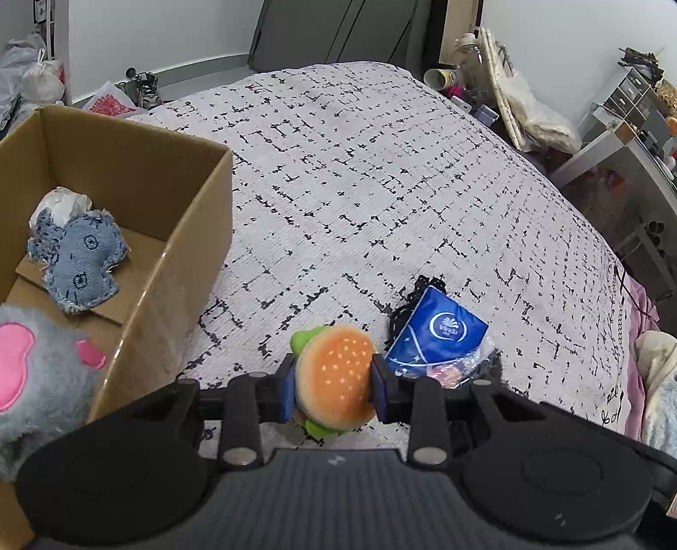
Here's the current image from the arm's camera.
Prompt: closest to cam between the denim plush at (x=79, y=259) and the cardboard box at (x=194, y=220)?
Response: the cardboard box

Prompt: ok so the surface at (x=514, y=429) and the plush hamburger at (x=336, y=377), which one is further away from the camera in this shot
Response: the plush hamburger at (x=336, y=377)

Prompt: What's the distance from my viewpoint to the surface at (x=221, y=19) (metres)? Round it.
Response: 1.00 metres

